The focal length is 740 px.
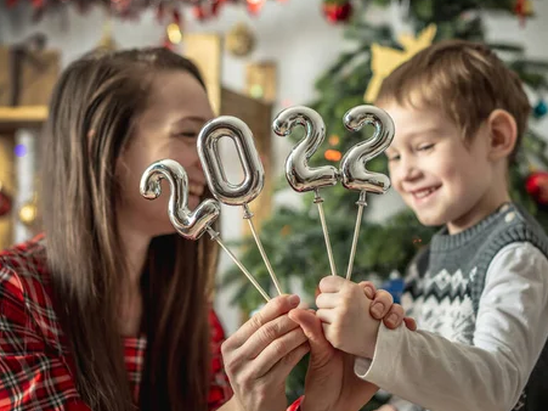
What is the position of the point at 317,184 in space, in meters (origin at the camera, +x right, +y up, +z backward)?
(0.05, 0.02, -0.81)

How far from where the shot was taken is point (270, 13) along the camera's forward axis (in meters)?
2.86

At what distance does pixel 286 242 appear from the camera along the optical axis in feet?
6.06

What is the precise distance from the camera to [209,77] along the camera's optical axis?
6.74 feet

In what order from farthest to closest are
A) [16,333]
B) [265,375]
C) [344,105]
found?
1. [344,105]
2. [16,333]
3. [265,375]

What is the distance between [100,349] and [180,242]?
0.27 m

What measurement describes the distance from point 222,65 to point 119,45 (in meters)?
0.44

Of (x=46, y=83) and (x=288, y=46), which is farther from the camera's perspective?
(x=288, y=46)

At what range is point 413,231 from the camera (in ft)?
5.67

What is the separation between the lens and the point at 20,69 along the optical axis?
2401 millimetres

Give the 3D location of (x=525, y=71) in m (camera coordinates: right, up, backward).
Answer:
(0.64, 0.34, -1.87)

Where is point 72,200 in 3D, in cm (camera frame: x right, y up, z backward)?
(-31, 1, -114)

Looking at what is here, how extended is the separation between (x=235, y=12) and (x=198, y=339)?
6.27ft

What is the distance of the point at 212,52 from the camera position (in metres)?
2.05

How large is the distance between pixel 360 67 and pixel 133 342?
3.13 feet

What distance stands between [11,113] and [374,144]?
1.81 metres

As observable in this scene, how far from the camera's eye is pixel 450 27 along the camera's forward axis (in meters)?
1.78

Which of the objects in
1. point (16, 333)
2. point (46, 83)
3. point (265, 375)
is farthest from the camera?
point (46, 83)

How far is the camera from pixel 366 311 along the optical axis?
76cm

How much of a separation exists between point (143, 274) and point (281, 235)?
2.08ft

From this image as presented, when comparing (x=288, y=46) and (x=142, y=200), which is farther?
(x=288, y=46)

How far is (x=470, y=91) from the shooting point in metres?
1.12

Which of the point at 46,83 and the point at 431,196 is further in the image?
the point at 46,83
